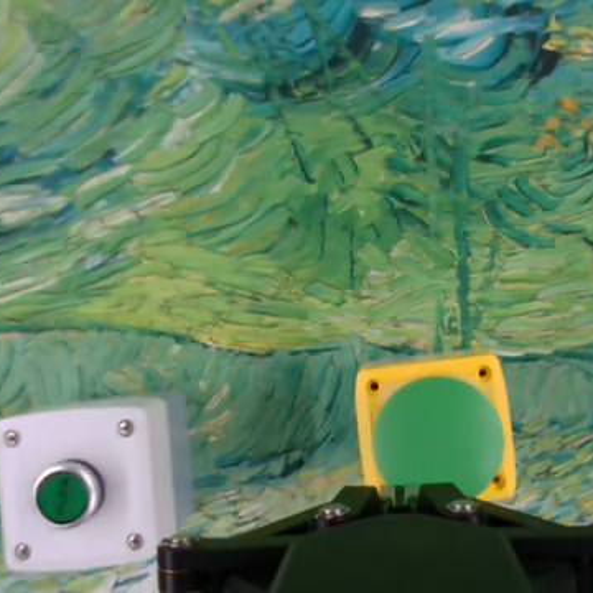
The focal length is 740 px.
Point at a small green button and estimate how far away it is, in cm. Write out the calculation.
Location: (61, 496)
Endpoints: (44, 479), (81, 516)
Size in pixels = sqrt((81 - 44)**2 + (516 - 479)**2) = 52 px
Physical size ~ 2.4 cm
Depth = focal length * physical size / size in pixels = 740 * 2.4 / 52 = 34.2 cm
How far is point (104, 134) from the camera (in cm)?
42.2
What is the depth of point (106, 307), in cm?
42.2
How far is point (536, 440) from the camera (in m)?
0.427
